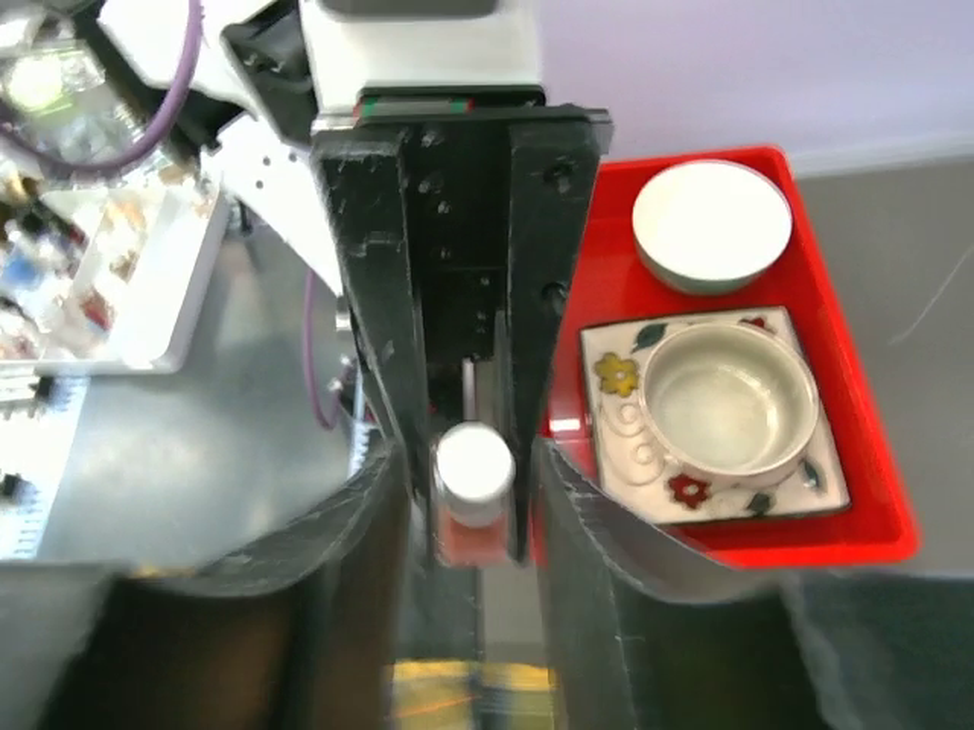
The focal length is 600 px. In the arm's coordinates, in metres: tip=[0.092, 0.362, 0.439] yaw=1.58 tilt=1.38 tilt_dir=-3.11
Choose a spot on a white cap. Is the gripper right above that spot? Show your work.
White cap: pixel (475, 463)
Spot straight below the gripper: (471, 450)
Offset right in the image ≈ 0.001 m
Offset up in the image ≈ -0.003 m
Image right, in the arm's axes = (cos(yaw), sin(yaw)) = (cos(1.58), sin(1.58)) = (-0.009, 1.000)
Image up, in the arm's axes = (-sin(yaw), cos(yaw)) = (-1.000, -0.009)
Move = offset right · image right + offset up · image up = 0.001 · (-0.009, 1.000) + (-0.003) · (-1.000, -0.009) = (0.003, 0.001) m
New position = tip + move = (0.092, 0.362) + (0.003, 0.001) = (0.095, 0.363) m
Length of the move = √(0.003² + 0.001²) = 0.003 m
Lined up (within 0.02 m)? 0.003 < 0.02, so yes
